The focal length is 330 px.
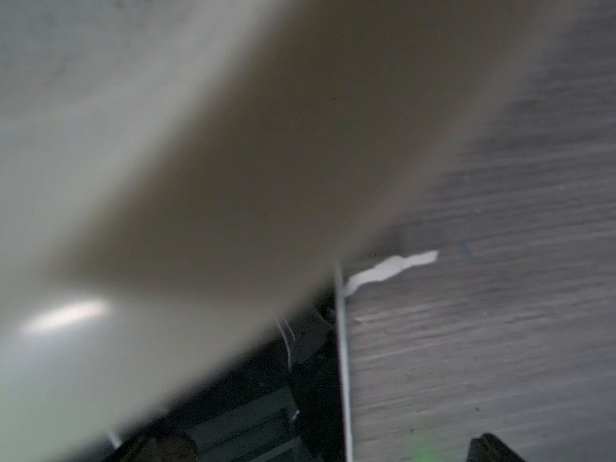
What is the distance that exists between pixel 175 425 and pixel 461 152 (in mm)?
129

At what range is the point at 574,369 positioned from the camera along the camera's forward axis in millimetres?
131

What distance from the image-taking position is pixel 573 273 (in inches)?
4.39

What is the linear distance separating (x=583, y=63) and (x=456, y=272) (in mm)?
61

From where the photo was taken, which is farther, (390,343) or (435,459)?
(435,459)

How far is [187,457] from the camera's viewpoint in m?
0.127

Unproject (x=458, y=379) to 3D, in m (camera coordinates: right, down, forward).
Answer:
(0.061, 0.056, 0.127)

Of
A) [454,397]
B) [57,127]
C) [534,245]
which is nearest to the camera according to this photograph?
[57,127]

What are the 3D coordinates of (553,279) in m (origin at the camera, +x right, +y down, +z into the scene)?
(0.087, 0.016, 0.112)

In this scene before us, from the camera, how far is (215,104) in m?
0.085

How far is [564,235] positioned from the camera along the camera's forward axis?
10.5cm

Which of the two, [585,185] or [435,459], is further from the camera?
[435,459]

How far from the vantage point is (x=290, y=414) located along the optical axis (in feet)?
0.404

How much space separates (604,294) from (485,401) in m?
0.060

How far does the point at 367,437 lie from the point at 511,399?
65mm

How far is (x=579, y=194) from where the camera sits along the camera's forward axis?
0.100 meters

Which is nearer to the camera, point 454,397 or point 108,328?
point 108,328

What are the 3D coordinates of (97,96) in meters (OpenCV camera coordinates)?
(-0.048, -0.029, 0.082)

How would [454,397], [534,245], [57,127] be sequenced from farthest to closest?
[454,397]
[534,245]
[57,127]

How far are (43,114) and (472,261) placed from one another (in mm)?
122

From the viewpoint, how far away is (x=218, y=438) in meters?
0.125

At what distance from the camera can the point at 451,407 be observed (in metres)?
0.134
